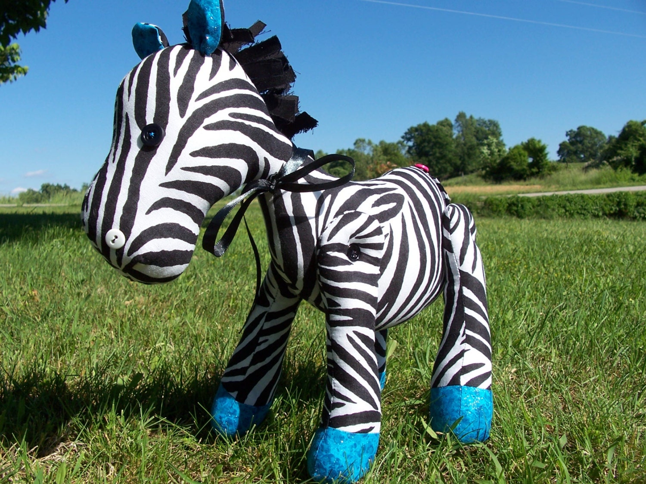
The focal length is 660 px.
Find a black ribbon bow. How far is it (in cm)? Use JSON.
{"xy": [271, 186], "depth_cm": 42.9}
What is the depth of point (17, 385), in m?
0.53
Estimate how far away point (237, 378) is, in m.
0.48
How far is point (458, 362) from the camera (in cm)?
49.1
